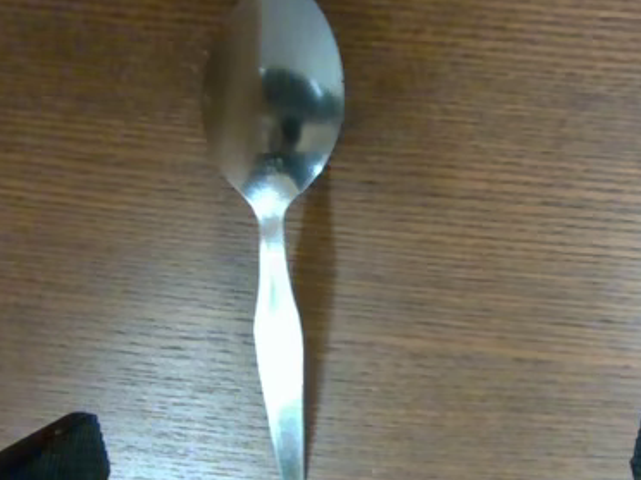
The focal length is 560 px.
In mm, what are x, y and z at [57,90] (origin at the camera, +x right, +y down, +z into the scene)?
(-57, -33, 128)

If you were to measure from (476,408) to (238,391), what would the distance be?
65 millimetres

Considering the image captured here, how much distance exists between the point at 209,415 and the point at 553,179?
11.3 cm

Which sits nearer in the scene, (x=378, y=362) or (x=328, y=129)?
(x=328, y=129)

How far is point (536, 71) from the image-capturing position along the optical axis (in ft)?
0.35

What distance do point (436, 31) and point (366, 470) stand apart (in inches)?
4.79

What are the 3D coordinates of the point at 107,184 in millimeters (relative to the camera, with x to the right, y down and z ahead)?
(-49, -13, 136)

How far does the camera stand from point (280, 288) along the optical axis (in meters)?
0.12

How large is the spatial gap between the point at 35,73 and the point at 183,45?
0.04 metres

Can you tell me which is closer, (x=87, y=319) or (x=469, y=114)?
(x=469, y=114)

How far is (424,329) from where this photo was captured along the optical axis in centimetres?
13.9

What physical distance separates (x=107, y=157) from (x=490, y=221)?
0.290 ft

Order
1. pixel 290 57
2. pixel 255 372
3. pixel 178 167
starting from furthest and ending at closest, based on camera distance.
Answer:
1. pixel 255 372
2. pixel 178 167
3. pixel 290 57

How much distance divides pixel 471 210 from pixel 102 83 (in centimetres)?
8.5

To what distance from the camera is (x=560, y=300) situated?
0.422 feet

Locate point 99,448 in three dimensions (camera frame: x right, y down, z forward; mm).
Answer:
(-37, 35, 98)

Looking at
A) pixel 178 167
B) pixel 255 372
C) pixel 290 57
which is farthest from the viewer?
pixel 255 372

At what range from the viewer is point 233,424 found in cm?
16.3

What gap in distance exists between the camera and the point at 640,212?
0.382 ft

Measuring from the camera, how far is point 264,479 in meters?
0.17

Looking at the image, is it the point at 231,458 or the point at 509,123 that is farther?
the point at 231,458

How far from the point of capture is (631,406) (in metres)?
0.14

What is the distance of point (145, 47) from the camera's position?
12.0 centimetres
